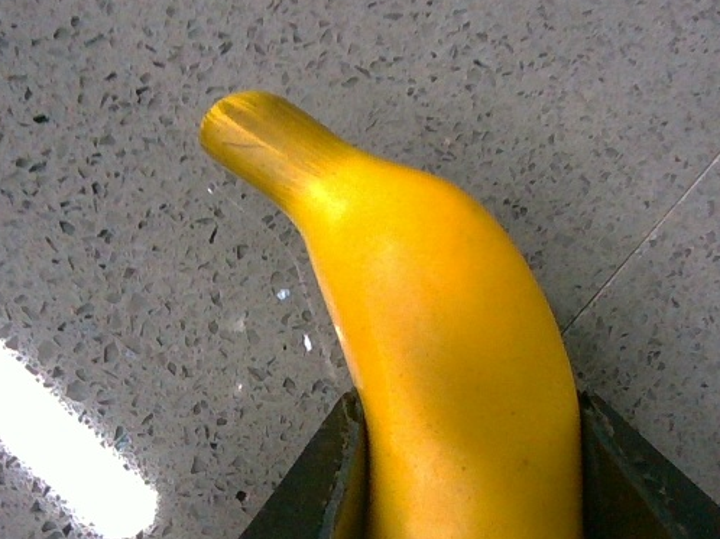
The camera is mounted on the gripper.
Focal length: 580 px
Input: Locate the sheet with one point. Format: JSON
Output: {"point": null}
Input: I'm wondering how far the point at (6, 266) is from the point at (499, 529). (in centimeters) No need to be exact. Format: JSON
Output: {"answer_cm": 10}
Input: How far into the scene is the point at (359, 535), counting from the camera, in centimeters? No need to be exact. Format: JSON
Output: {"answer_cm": 8}
